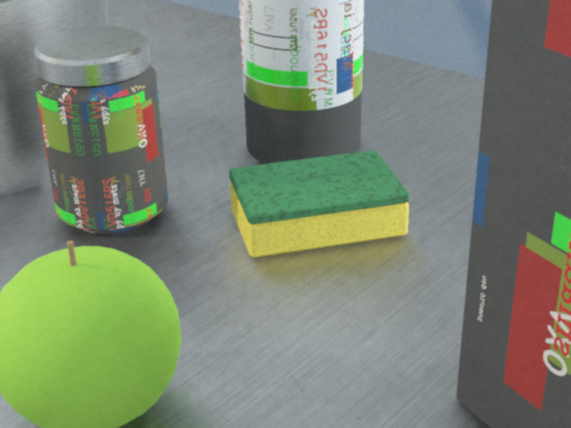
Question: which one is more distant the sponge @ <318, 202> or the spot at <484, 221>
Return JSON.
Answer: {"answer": "sponge @ <318, 202>"}

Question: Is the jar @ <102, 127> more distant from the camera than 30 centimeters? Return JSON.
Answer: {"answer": true}

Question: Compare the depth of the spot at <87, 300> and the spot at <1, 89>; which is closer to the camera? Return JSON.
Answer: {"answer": "spot at <87, 300>"}

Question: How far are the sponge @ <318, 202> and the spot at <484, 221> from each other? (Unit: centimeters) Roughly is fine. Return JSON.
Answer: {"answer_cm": 16}

